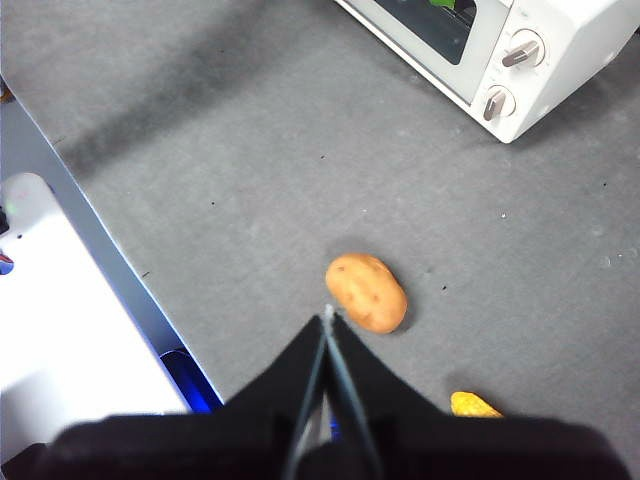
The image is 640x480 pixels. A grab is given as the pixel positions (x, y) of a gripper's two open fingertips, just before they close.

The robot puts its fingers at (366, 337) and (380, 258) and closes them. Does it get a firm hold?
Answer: Yes

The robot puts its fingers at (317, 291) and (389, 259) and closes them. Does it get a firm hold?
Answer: Yes

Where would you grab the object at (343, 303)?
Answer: [[336, 316], [396, 271]]

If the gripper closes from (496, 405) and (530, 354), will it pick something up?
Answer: No

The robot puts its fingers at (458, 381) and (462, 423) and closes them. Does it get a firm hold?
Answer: Yes

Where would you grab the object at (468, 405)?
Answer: [[465, 382], [467, 422]]

